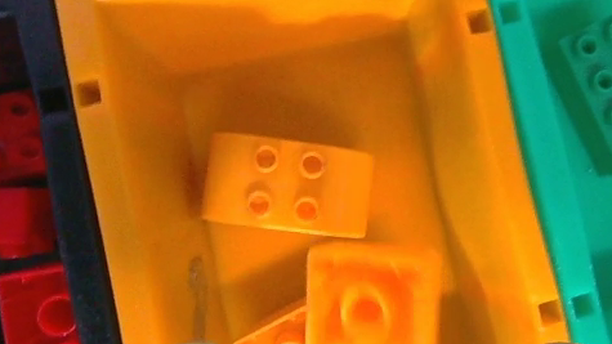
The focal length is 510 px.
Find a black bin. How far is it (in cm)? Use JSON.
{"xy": [76, 255], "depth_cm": 13.5}
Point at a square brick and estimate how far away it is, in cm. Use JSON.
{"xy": [370, 313], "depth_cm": 18.5}
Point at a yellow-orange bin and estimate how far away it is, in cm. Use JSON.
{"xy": [112, 191], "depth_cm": 13.6}
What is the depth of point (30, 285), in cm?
16.3
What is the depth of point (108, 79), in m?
0.138
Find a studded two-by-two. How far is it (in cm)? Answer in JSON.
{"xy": [289, 182], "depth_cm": 17.8}
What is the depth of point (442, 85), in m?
0.179
